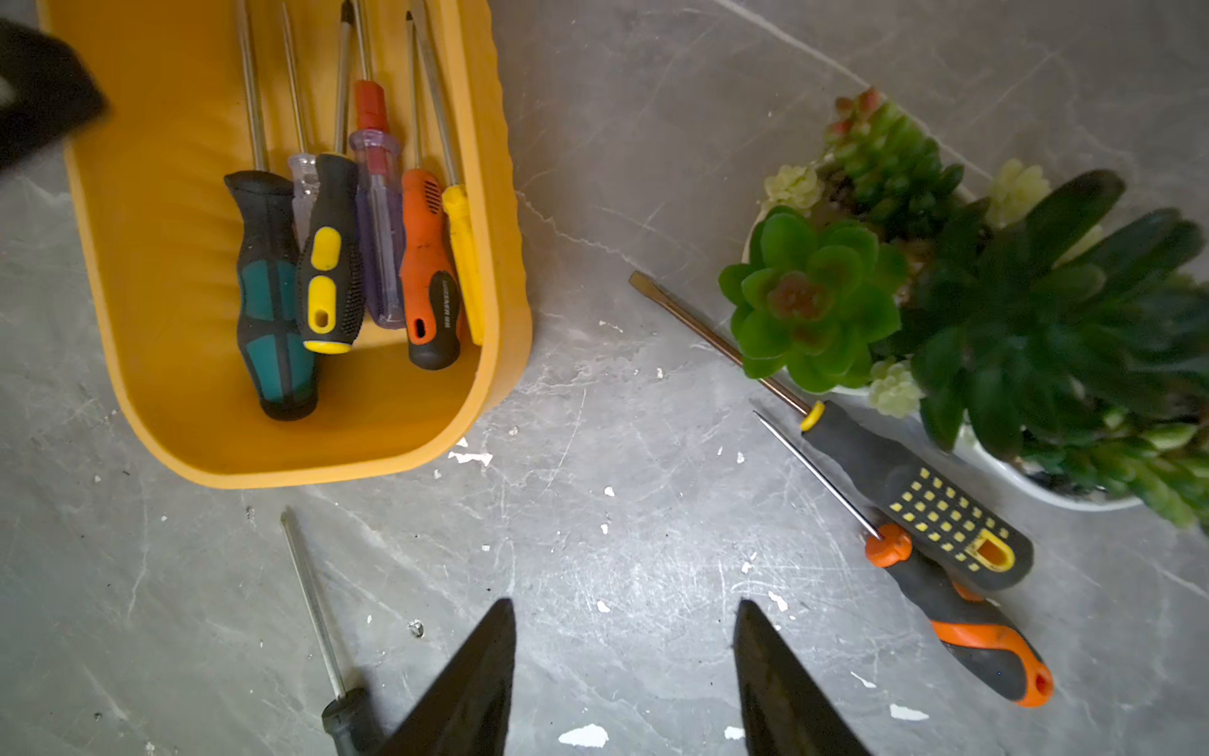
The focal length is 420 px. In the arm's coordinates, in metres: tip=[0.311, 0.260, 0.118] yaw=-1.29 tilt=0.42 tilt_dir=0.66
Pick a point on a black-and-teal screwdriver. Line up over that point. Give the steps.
Black-and-teal screwdriver: at (279, 360)
Spot straight below the gripper: (648, 470)
Error right in the image ≈ -0.176 m
Error up in the image ≈ 0.050 m
Image right, in the arm's axes = (cos(yaw), sin(yaw)) = (cos(-1.29), sin(-1.29)) = (0.277, -0.961)
Image up, in the arm's axes = (-sin(yaw), cos(yaw)) = (0.961, 0.277)
Move = error right · image right + error up · image up = -0.176 · (0.277, -0.961) + 0.050 · (0.961, 0.277) = (-0.001, 0.183) m
Goal = tip + move = (0.311, 0.260) + (-0.001, 0.183) = (0.310, 0.443) m
Length of the move = √((-0.001)² + 0.183²) = 0.183 m
Lined up already (within 0.02 m)? 0.183 ≥ 0.02, so no
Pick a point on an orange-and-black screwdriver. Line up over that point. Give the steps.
Orange-and-black screwdriver: at (980, 636)
Spot straight below the gripper: (648, 470)
Error right in the image ≈ 0.135 m
Error up in the image ≈ -0.051 m
Image right, in the arm's axes = (cos(yaw), sin(yaw)) = (cos(-1.29), sin(-1.29)) = (0.277, -0.961)
Image up, in the arm's axes = (-sin(yaw), cos(yaw)) = (0.961, 0.277)
Move = error right · image right + error up · image up = 0.135 · (0.277, -0.961) + (-0.051) · (0.961, 0.277) = (-0.012, -0.144) m
Goal = tip + move = (0.311, 0.260) + (-0.012, -0.144) = (0.299, 0.116) m
Length of the move = √((-0.012)² + (-0.144)²) = 0.144 m
Lined up already (within 0.02 m)? 0.144 ≥ 0.02, so no
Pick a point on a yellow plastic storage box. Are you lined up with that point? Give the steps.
Yellow plastic storage box: at (148, 164)
Spot straight below the gripper: (648, 470)
Error right in the image ≈ -0.219 m
Error up in the image ≈ 0.131 m
Image right, in the arm's axes = (cos(yaw), sin(yaw)) = (cos(-1.29), sin(-1.29)) = (0.277, -0.961)
Image up, in the arm's axes = (-sin(yaw), cos(yaw)) = (0.961, 0.277)
Move = error right · image right + error up · image up = -0.219 · (0.277, -0.961) + 0.131 · (0.961, 0.277) = (0.065, 0.247) m
Goal = tip + move = (0.311, 0.260) + (0.065, 0.247) = (0.376, 0.507) m
Length of the move = √(0.065² + 0.247²) = 0.255 m
Lined up (within 0.02 m)? 0.255 ≥ 0.02, so no
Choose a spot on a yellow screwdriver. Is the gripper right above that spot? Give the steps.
Yellow screwdriver: at (455, 200)
Spot straight below the gripper: (648, 470)
Error right in the image ≈ -0.091 m
Error up in the image ≈ 0.121 m
Image right, in the arm's axes = (cos(yaw), sin(yaw)) = (cos(-1.29), sin(-1.29)) = (0.277, -0.961)
Image up, in the arm's axes = (-sin(yaw), cos(yaw)) = (0.961, 0.277)
Move = error right · image right + error up · image up = -0.091 · (0.277, -0.961) + 0.121 · (0.961, 0.277) = (0.091, 0.121) m
Goal = tip + move = (0.311, 0.260) + (0.091, 0.121) = (0.402, 0.381) m
Length of the move = √(0.091² + 0.121²) = 0.151 m
Lined up (within 0.02 m)? 0.151 ≥ 0.02, so no
